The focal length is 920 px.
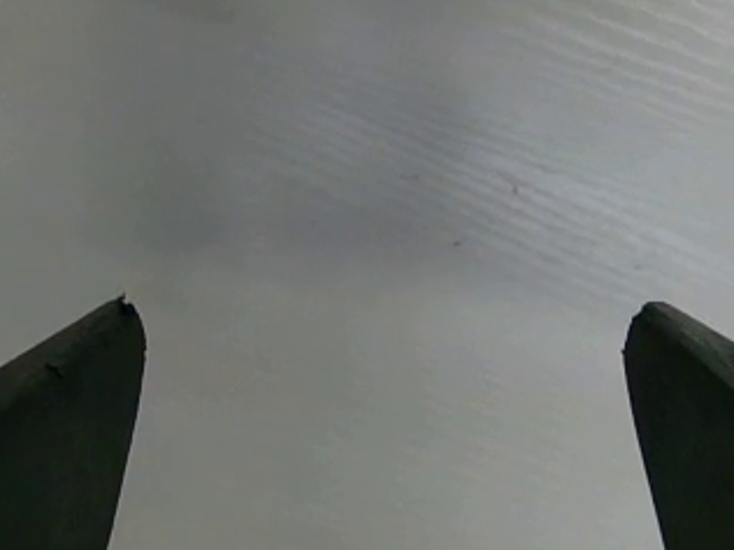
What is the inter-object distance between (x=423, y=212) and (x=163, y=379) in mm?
88

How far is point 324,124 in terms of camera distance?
21.0 cm

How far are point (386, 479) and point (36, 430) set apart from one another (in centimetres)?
17.2

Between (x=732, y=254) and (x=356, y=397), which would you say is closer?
(x=732, y=254)

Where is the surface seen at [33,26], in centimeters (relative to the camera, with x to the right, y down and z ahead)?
(-7.5, -5.6, 20.3)

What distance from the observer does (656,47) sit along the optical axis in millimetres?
195

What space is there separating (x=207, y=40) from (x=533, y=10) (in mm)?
72

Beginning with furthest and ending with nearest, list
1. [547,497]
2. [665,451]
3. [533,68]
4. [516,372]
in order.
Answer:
[547,497], [516,372], [533,68], [665,451]

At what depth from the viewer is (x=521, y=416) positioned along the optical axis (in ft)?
0.83

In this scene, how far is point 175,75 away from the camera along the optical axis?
0.21 metres

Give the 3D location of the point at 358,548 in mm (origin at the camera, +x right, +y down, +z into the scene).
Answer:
(-2, 82, 284)

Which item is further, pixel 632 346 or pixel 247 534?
pixel 247 534

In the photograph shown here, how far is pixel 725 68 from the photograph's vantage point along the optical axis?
19.6cm

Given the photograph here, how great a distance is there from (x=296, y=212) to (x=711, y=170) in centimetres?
9.9

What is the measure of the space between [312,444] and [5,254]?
0.318ft

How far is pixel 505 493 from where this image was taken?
26.8 centimetres

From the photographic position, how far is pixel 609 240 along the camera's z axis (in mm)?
221

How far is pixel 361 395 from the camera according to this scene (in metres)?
0.25

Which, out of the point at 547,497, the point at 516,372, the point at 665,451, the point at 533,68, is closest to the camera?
the point at 665,451

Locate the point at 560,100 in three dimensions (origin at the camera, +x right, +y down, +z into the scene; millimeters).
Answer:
(44, -39, 203)

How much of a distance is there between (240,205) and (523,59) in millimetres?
77

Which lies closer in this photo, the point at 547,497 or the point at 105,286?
the point at 105,286

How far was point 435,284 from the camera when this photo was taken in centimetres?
23.1
